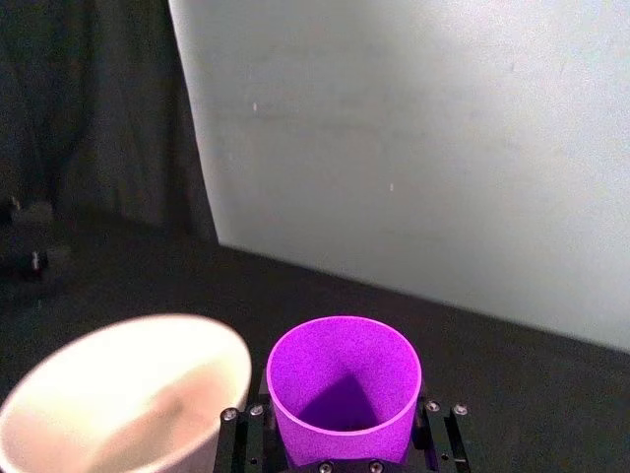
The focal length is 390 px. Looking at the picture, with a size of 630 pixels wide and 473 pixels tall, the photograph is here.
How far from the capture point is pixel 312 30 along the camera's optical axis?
0.71m

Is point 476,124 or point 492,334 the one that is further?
point 476,124

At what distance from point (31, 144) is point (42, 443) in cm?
72.0

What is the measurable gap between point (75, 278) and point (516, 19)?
0.71 metres

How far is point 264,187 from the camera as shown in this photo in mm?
896

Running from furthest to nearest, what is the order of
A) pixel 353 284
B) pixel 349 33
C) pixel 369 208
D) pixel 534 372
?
pixel 369 208
pixel 349 33
pixel 353 284
pixel 534 372

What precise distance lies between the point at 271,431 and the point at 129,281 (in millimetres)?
431

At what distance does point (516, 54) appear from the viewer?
56.3 centimetres

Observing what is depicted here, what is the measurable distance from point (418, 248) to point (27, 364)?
617 millimetres

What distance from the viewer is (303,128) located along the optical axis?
0.79m

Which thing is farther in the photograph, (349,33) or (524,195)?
(349,33)

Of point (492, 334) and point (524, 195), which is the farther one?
point (524, 195)

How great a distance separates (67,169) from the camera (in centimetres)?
80.2

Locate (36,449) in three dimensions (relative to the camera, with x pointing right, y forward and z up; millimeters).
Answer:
(-153, 212, -117)

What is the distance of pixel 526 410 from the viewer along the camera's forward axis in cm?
29.4

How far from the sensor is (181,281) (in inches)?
19.62

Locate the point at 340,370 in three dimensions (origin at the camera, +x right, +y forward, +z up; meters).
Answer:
(0.011, 0.163, -0.056)

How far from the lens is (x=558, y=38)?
531 mm

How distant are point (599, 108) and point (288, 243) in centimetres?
62.7

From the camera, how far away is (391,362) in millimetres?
154

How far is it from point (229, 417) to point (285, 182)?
29.40 inches

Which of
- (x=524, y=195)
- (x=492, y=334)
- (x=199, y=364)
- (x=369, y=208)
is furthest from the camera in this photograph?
(x=369, y=208)

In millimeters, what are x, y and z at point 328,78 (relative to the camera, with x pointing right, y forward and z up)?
(26, 727, 298)
